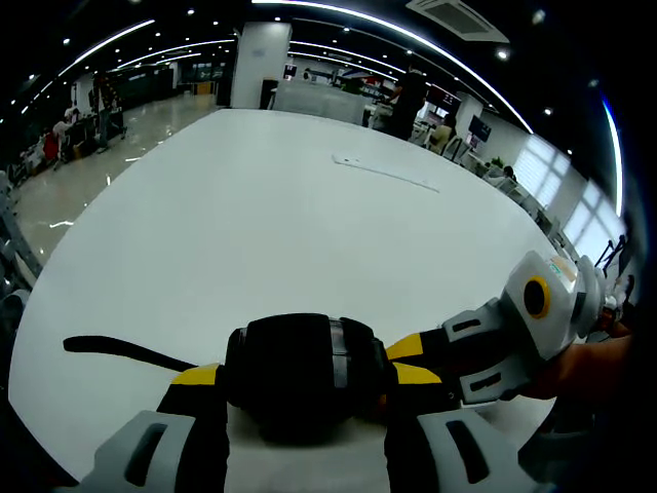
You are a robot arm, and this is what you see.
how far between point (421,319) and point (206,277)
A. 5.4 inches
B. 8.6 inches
B
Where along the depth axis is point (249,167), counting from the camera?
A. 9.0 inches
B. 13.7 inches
B
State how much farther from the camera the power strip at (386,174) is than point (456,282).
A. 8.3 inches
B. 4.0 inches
A
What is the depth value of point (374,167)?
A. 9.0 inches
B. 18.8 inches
B
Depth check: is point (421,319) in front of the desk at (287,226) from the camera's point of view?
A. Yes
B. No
A
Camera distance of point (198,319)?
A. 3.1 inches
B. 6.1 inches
B
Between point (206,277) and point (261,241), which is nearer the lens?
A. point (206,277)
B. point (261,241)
A
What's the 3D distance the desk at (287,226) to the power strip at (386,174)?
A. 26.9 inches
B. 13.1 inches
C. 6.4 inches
B
